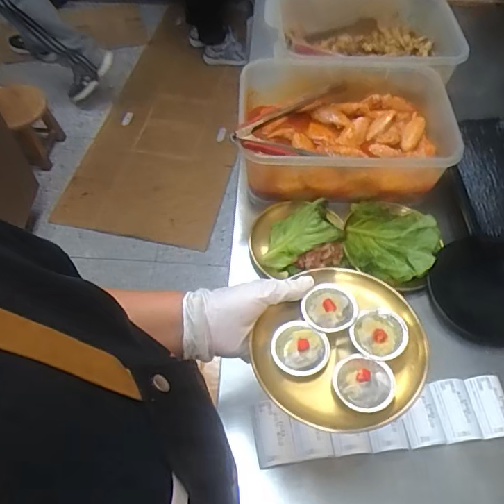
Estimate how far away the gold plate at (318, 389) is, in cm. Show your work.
Opposite edges: (249, 349), (428, 349)
Real span ≈ 17.1 cm
Span in the image = 428 − 249 = 179 px
Focal length ≈ 470 px
Distance = focal length × real span ÷ span in the image = 470 × 17.1 ÷ 179 = 44.9 cm
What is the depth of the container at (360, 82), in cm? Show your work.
Opposite edges: (240, 149), (464, 149)
Real span ≈ 39.3 cm
Span in the image = 464 − 240 = 224 px
Distance = focal length × real span ÷ span in the image = 470 × 39.3 ÷ 224 = 82.5 cm
